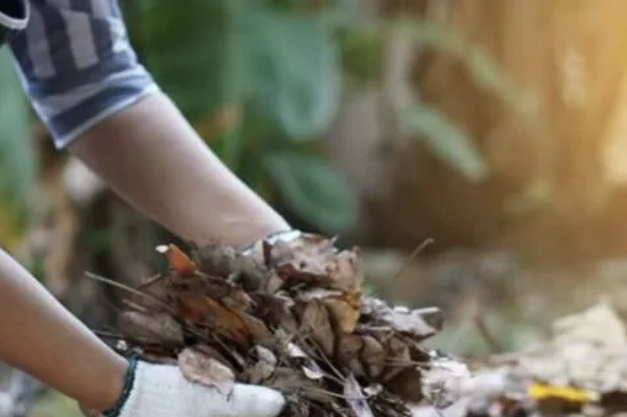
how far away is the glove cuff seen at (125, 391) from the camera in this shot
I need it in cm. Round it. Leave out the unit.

181

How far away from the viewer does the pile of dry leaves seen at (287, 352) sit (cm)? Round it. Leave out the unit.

186

